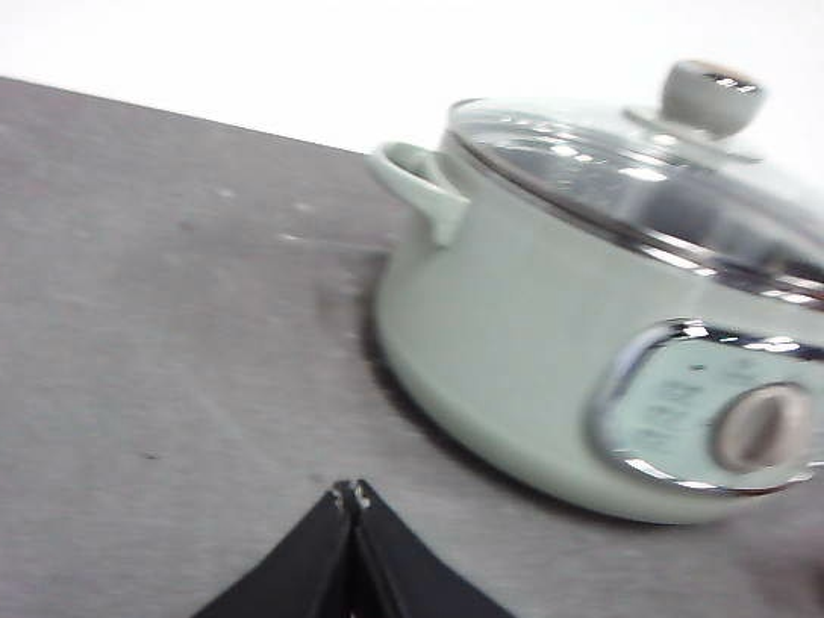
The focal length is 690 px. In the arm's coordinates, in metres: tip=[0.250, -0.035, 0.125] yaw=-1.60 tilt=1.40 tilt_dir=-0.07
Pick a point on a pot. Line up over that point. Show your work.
Pot: at (600, 296)
Going straight down, the gripper lands: below the picture
Offset right in the picture ≈ 0.105 m
Offset up in the picture ≈ 0.155 m
Picture right, in the arm's axes = (cos(yaw), sin(yaw)) = (cos(-1.60), sin(-1.60)) = (-0.029, -1.000)
Picture up, in the arm's axes = (-sin(yaw), cos(yaw)) = (1.000, -0.029)
Move = offset right × picture right + offset up × picture up = 0.105 × (-0.029, -1.000) + 0.155 × (1.000, -0.029) = (0.152, -0.109) m
New position = tip + move = (0.250, -0.035) + (0.152, -0.109) = (0.402, -0.144) m
Length of the move = √(0.152² + (-0.109)²) = 0.187 m
Lined up before the move (within 0.02 m)? 0.187 ≥ 0.02, so no
